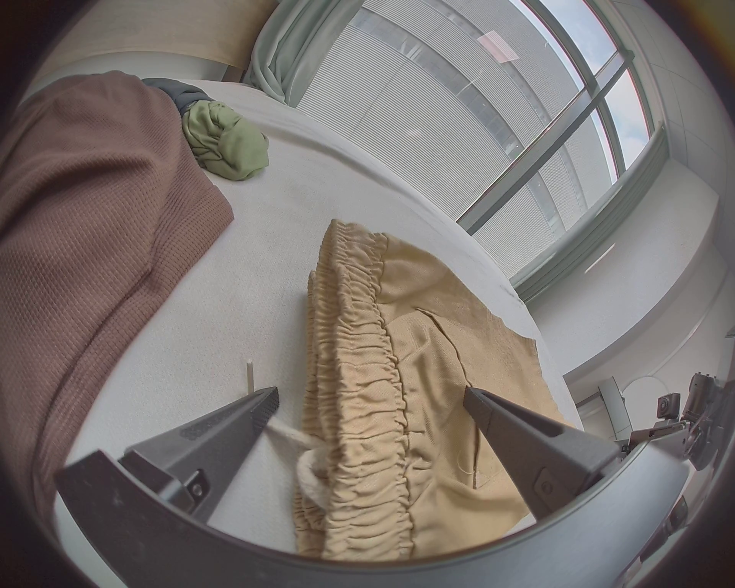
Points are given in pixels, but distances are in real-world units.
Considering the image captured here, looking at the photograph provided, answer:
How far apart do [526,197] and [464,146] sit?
57.7 centimetres

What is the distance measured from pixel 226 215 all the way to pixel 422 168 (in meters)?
1.264

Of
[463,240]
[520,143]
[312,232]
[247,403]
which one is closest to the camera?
[247,403]

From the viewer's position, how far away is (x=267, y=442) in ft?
0.215

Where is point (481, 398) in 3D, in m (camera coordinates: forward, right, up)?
(0.078, 0.053, -0.048)

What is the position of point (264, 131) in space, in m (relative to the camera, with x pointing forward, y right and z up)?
(0.256, -0.177, 0.280)

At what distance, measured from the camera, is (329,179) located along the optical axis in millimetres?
275

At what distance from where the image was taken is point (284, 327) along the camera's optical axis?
0.344 ft

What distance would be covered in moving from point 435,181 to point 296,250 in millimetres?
1289

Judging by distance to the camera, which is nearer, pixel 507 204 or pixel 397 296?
pixel 397 296

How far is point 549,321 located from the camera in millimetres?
1427

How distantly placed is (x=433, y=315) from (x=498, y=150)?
1.481 metres

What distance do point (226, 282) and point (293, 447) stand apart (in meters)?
0.092

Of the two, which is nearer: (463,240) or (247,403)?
(247,403)

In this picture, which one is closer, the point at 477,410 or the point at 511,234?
the point at 477,410

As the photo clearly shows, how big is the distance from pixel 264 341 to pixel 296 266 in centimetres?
6.2

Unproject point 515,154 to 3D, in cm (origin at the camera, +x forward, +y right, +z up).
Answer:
(96.2, 100.2, 94.3)

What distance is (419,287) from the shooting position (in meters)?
0.133

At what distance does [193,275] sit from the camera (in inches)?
3.41

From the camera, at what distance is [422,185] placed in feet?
3.737

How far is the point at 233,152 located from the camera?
0.137 metres

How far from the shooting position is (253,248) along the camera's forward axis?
0.403 ft

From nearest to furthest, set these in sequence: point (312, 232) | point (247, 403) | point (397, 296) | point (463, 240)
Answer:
point (247, 403), point (397, 296), point (312, 232), point (463, 240)
